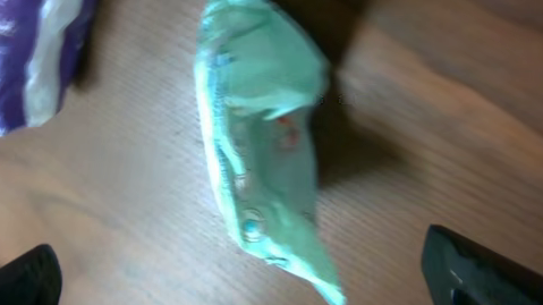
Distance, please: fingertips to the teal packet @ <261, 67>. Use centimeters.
6.5cm
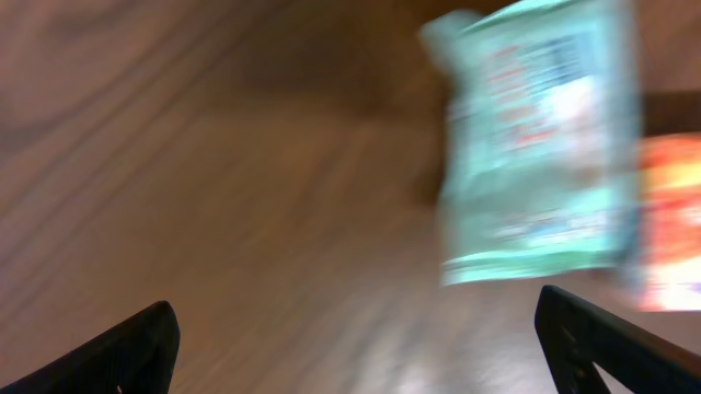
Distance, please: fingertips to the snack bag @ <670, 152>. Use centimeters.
16.4cm
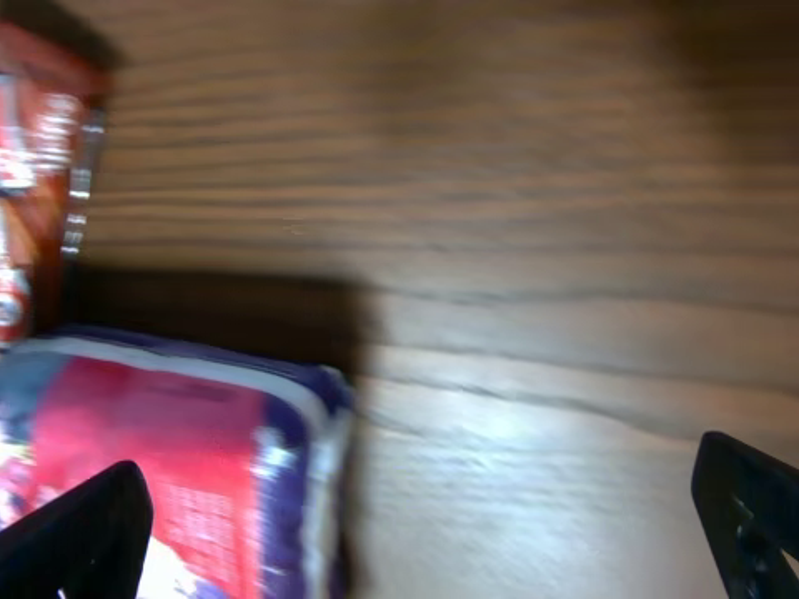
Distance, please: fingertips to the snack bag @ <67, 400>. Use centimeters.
12.1cm
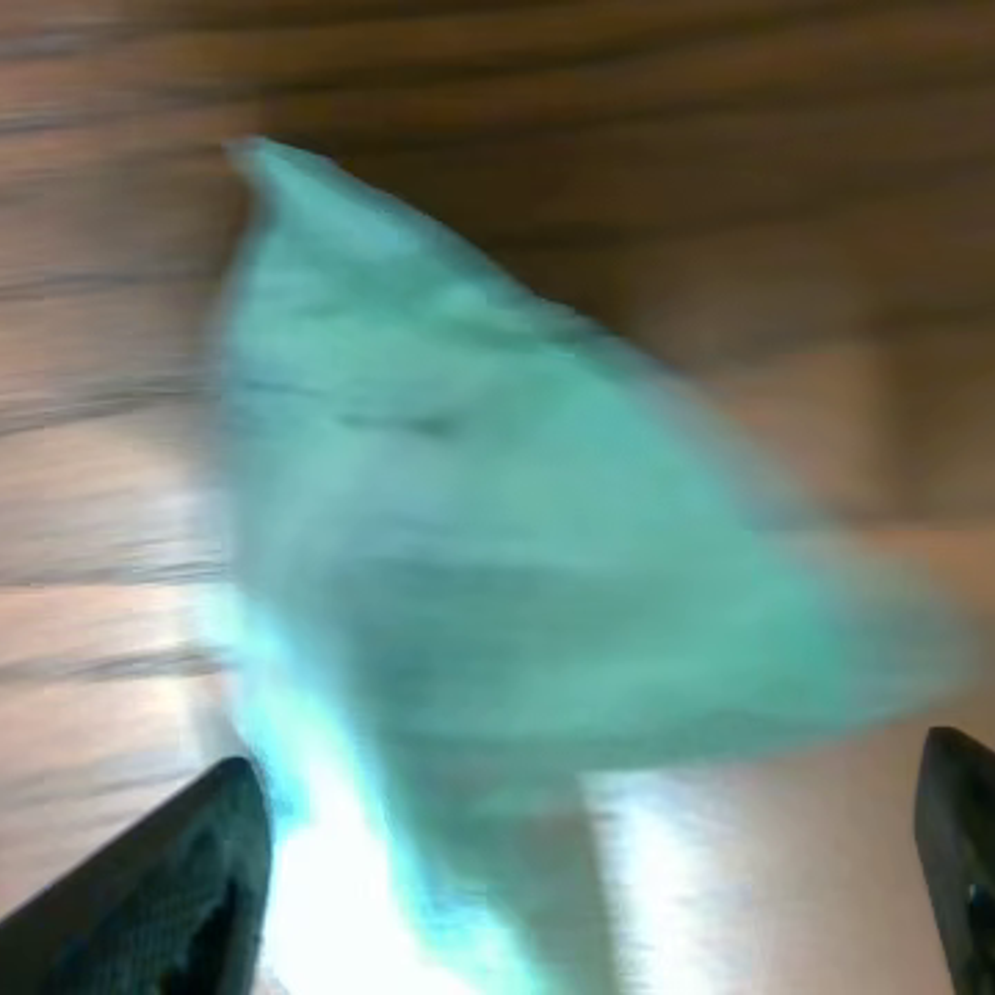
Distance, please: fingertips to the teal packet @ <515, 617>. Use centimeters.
3.6cm
